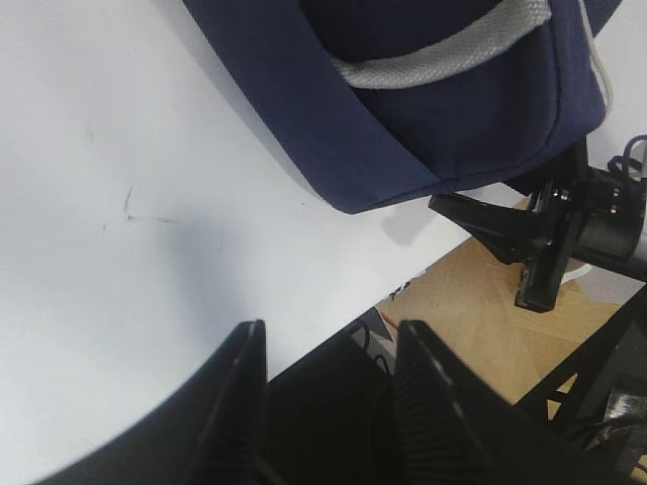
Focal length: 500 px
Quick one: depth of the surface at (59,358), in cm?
29.7 cm.
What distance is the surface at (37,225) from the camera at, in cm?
29.2 cm.
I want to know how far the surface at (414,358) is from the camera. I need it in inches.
4.0 in.
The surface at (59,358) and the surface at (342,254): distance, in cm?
19.5 cm.
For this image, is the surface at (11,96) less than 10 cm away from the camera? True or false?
False.
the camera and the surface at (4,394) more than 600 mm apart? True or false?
False.
